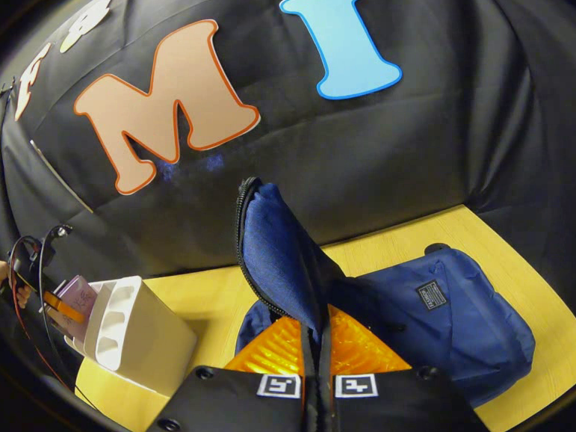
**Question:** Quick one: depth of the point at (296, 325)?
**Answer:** Approximately 113 mm.

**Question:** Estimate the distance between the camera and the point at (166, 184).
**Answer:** Approximately 458 mm.

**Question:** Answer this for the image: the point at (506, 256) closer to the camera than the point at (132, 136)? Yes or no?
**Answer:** Yes.

